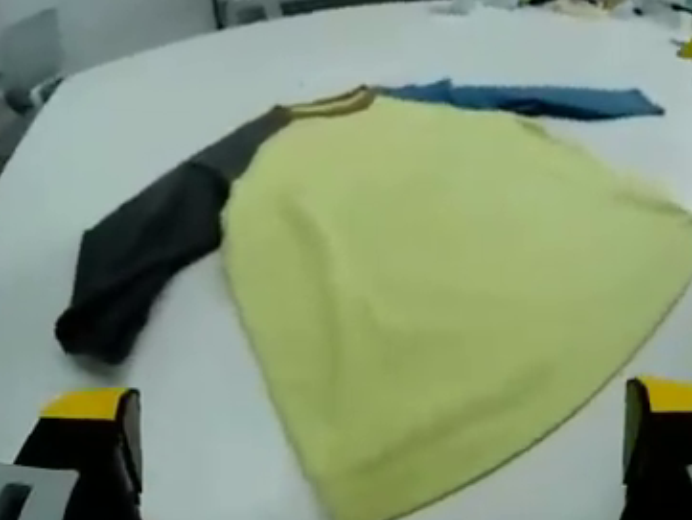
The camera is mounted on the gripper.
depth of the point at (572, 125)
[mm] 413 millimetres
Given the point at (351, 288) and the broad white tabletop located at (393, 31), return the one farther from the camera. the broad white tabletop located at (393, 31)
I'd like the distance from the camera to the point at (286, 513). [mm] 162 millimetres
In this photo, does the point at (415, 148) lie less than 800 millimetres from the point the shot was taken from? yes
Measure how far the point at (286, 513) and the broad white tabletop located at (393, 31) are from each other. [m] 0.869 metres
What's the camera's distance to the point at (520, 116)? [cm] 41.0 centimetres
